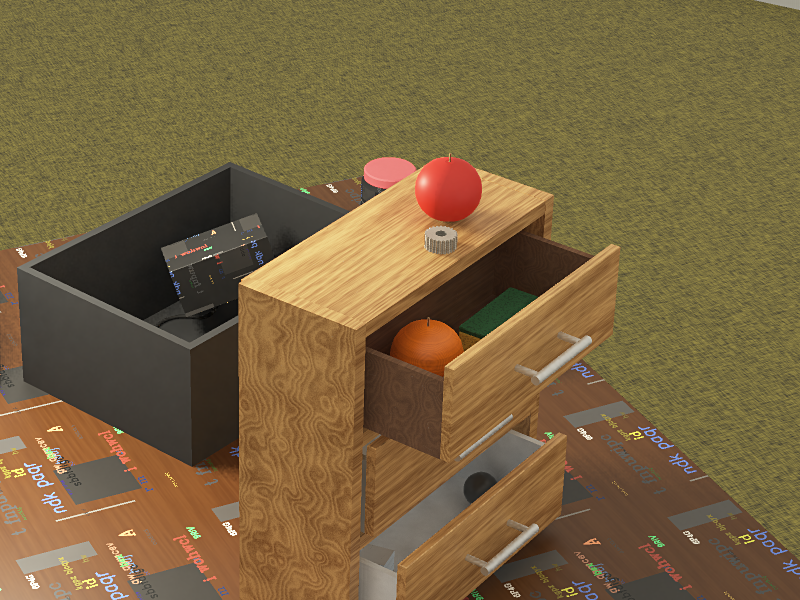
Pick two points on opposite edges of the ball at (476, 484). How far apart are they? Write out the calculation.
Real size ≈ 3.9 cm
Endpoints: (464, 495), (489, 474)
Size in the image = √((489 − 464)² + (495 − 474)²) = 33 px
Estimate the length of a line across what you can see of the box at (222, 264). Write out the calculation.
Real size ≈ 13.6 cm
Endpoints: (173, 282), (270, 247)
Size in the image = √((270 − 173)² + (282 − 247)²) = 103 px
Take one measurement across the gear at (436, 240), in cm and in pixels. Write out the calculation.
Real size ≈ 3.4 cm
Endpoints: (424, 240), (456, 240)
Size in the image = 456 − 424 = 32 px
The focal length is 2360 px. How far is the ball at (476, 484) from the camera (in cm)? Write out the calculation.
Depth = focal length × real size ÷ size in the image = 2360 × 3.9 ÷ 33 = 278.9 cm
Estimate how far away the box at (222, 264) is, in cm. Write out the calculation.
Depth = focal length × real size ÷ size in the image = 2360 × 13.6 ÷ 103 = 311.6 cm
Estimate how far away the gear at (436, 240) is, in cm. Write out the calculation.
Depth = focal length × real size ÷ size in the image = 2360 × 3.4 ÷ 32 = 250.8 cm
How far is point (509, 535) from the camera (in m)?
2.716
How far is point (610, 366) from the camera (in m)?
4.763
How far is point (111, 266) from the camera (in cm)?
311.7
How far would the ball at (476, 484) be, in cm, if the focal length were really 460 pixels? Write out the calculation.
Depth = focal length × real size ÷ size in the image = 460 × 3.9 ÷ 33 = 54.4 cm
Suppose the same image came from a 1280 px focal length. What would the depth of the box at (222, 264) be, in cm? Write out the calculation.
Depth = focal length × real size ÷ size in the image = 1280 × 13.6 ÷ 103 = 169.0 cm
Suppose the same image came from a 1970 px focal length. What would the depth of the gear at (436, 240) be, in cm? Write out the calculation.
Depth = focal length × real size ÷ size in the image = 1970 × 3.4 ÷ 32 = 209.3 cm
